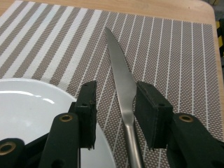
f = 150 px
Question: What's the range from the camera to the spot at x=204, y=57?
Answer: Approx. 0.181 m.

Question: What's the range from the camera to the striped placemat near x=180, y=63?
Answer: Approx. 0.177 m.

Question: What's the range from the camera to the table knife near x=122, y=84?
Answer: Approx. 0.158 m.

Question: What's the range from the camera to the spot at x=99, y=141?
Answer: Approx. 0.118 m.

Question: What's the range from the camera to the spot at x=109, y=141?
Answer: Approx. 0.134 m.

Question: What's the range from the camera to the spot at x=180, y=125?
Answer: Approx. 0.064 m.

